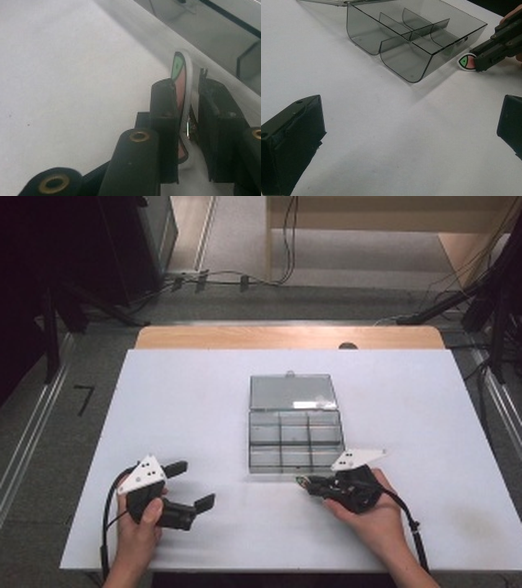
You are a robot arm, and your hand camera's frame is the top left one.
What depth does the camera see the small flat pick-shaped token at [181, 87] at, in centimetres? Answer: 9.9 centimetres.
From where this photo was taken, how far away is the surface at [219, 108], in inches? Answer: 3.0 inches.
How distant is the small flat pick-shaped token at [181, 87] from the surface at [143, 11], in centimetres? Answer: 7.4 centimetres.
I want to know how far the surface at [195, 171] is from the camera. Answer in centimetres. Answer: 9.6 centimetres.
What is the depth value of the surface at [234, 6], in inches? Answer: 5.0 inches.
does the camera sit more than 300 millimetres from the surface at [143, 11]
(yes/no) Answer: No.
